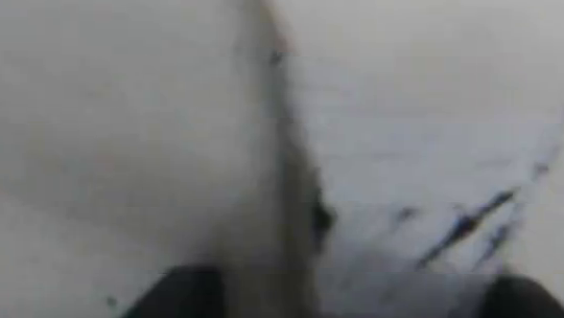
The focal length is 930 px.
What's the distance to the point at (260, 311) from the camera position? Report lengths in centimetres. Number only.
10.8
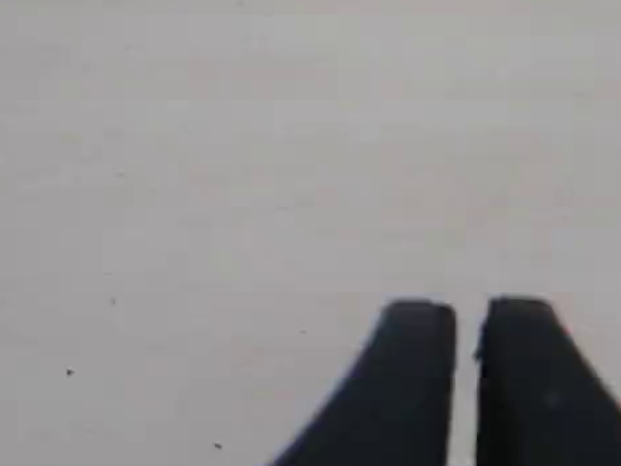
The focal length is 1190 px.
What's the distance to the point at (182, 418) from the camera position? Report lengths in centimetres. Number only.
33.5
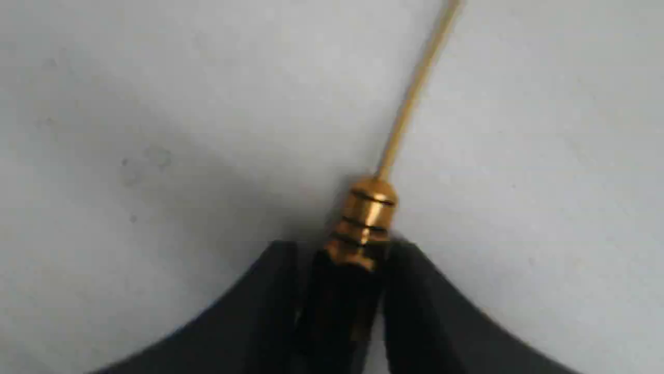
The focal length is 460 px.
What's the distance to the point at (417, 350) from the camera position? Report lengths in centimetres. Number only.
8.4
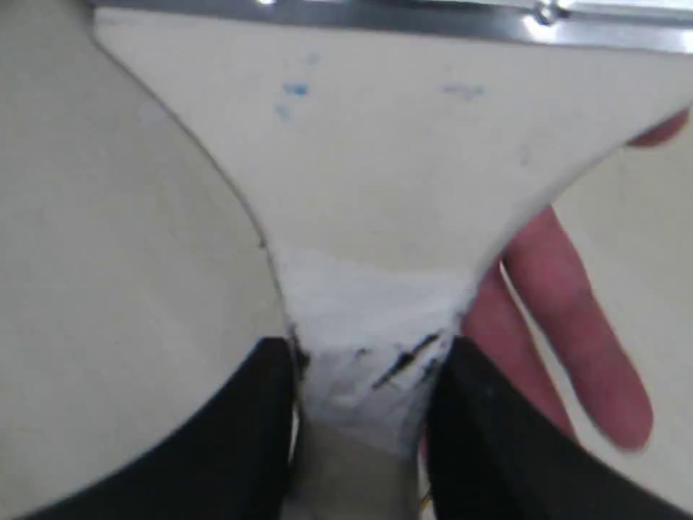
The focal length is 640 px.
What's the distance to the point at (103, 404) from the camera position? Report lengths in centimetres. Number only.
34.3
